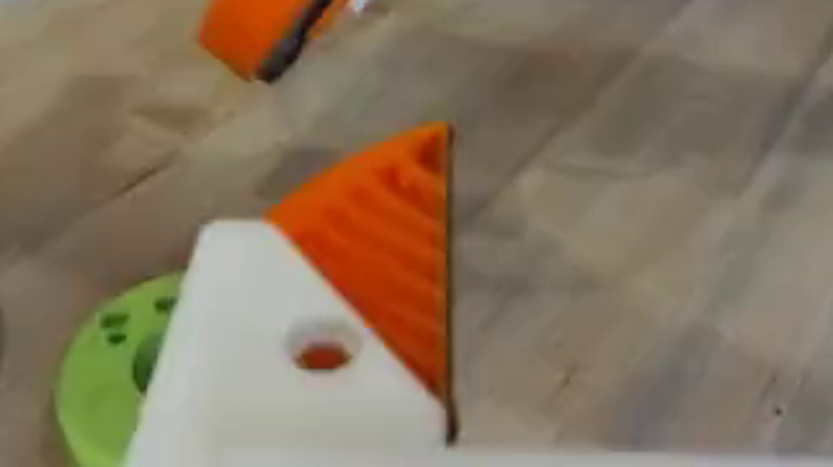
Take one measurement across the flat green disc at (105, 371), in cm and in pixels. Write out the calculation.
Actual span: about 6.7 cm
Endpoints: (75, 465), (133, 288)
Span in the image = sqrt((133 - 75)^2 + (465 - 288)^2) = 186 px
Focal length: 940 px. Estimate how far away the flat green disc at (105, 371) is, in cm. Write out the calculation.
Depth = focal length * actual span / span in the image = 940 * 6.7 / 186 = 33.9 cm
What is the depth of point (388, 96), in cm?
49.1
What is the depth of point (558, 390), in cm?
34.7
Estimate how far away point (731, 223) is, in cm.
42.5
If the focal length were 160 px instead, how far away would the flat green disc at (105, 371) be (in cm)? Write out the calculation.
Depth = focal length * actual span / span in the image = 160 * 6.7 / 186 = 5.8 cm
